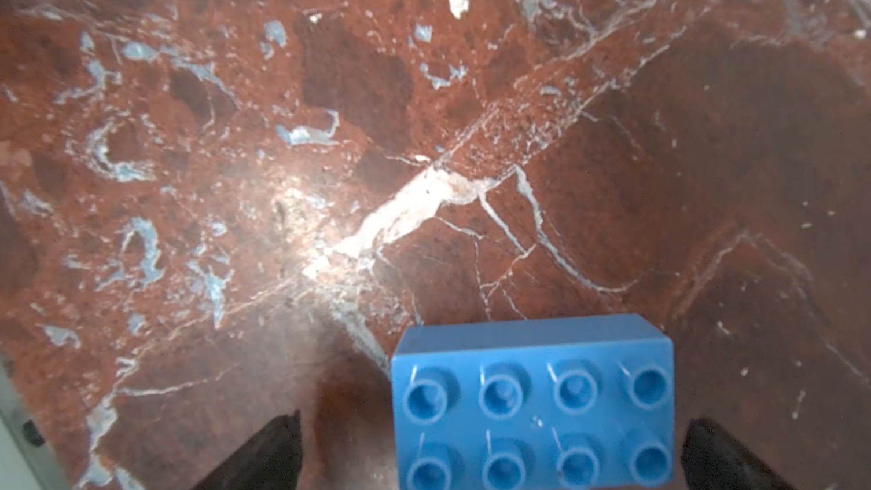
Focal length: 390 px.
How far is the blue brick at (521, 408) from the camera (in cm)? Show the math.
True size ≈ 6.3 cm
Endpoints: (394, 416), (673, 399)
Apparent size = √((673 - 394)² + (416 - 399)²) = 280 px
Depth = focal length · true size / apparent size = 390 · 6.3 / 280 = 8.8 cm
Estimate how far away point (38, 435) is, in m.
0.11
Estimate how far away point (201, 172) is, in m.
0.10
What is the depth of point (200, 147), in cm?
10.2
